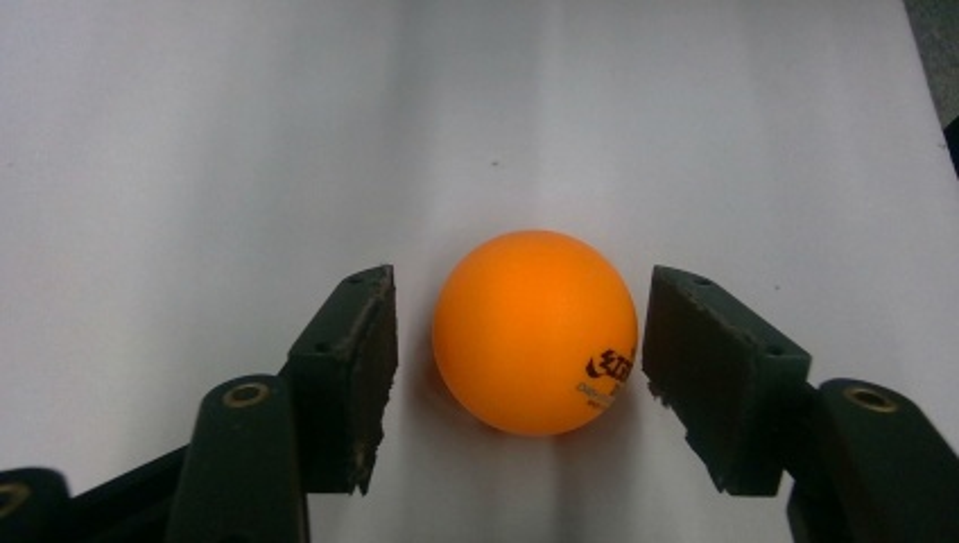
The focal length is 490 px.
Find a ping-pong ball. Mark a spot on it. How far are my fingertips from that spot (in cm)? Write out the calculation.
Where the fingertips would meet: at (521, 304), depth ≈ 11.4 cm
Ping-pong ball: at (537, 331), depth ≈ 8.4 cm
Forward = object depth - fingertip depth = 8.4 - 11.4 = -3.0 cm
Right of the fingertips ≈ 0.0 cm
Down from the fingertips ≈ 0.3 cm
Straight-line distance = sqrt(forward^2 + right^2 + down^2) = sqrt((-3.0)^2 + 0.0^2 + 0.3^2) = 3.0 cm
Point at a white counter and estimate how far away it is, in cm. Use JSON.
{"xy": [225, 145], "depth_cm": 13.9}
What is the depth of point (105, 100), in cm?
14.4
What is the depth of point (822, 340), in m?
0.12
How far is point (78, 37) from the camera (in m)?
0.15
